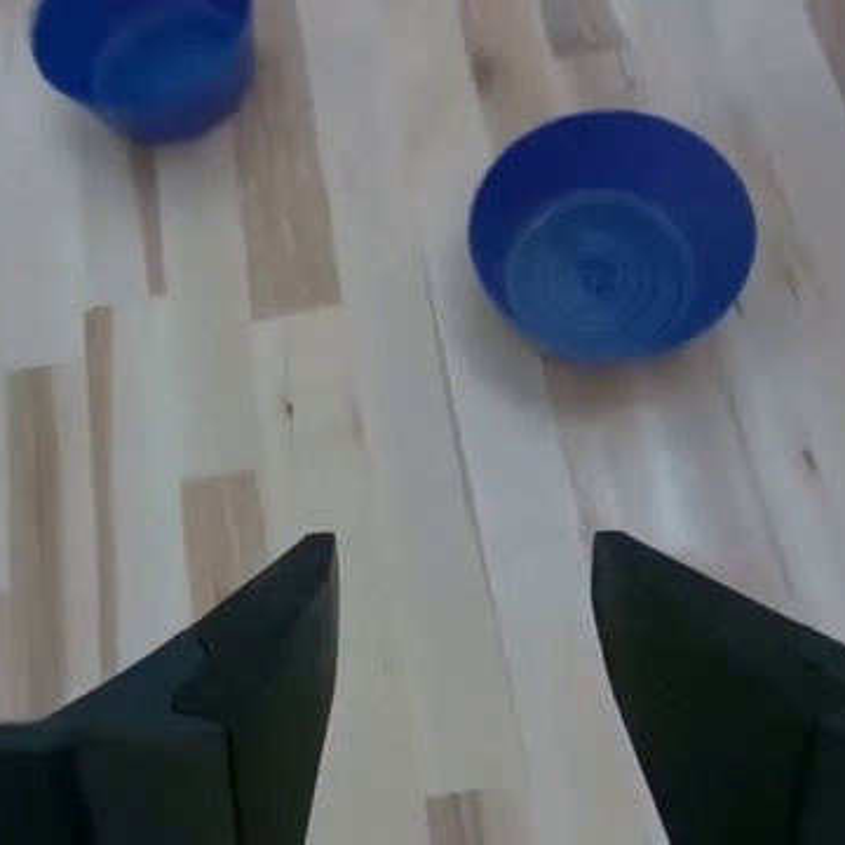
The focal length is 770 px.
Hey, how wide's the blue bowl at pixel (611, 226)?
0.117 m
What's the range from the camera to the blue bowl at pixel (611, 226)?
0.362 m
